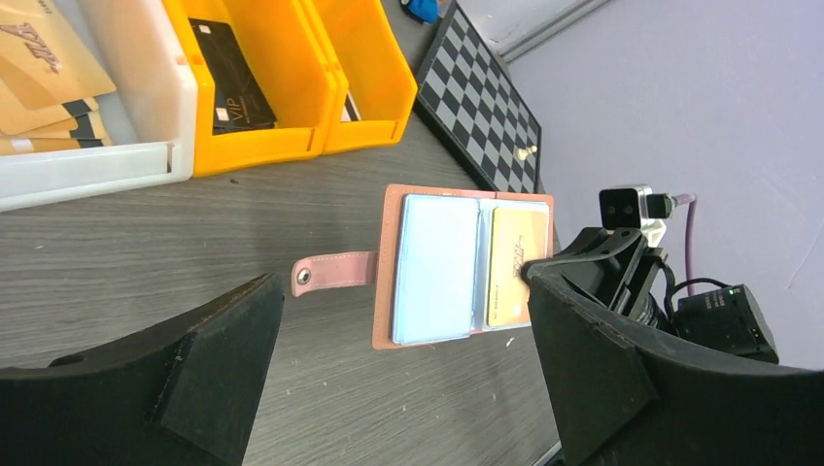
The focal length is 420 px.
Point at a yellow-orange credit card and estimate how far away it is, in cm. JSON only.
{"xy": [519, 225], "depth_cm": 31.2}
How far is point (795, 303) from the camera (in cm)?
61.5
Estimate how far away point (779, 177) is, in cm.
62.9
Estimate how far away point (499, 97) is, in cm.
75.4
